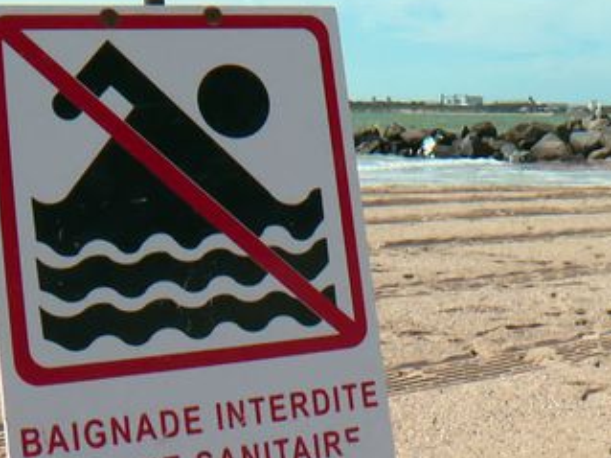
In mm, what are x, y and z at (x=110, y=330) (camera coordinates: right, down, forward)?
(-351, 183, 1894)

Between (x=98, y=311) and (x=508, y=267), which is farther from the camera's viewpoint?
(x=508, y=267)

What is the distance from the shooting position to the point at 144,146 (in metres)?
1.94

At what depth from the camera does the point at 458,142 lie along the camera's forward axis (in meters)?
33.9

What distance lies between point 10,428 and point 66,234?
35cm

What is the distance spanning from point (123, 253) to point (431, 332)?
14.3 feet

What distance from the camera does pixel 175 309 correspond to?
1.94m

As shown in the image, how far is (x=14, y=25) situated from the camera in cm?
190

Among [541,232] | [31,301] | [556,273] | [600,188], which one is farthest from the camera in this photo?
[600,188]

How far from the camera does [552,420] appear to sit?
4410mm

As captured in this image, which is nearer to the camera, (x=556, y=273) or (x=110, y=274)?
(x=110, y=274)

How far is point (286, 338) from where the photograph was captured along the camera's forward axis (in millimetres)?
1992

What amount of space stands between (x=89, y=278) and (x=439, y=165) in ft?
85.3

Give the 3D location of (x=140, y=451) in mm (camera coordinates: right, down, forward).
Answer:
(-296, 400, 1887)

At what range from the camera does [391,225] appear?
1119 cm

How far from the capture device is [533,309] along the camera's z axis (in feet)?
22.0

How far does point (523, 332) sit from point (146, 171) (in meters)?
4.47

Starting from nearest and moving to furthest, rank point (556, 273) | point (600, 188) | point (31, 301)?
point (31, 301)
point (556, 273)
point (600, 188)

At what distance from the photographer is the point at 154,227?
1955 millimetres

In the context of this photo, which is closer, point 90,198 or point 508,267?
point 90,198

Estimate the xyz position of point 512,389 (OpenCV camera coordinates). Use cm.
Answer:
(98, 76, 489)

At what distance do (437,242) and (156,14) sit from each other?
319 inches

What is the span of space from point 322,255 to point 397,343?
153 inches
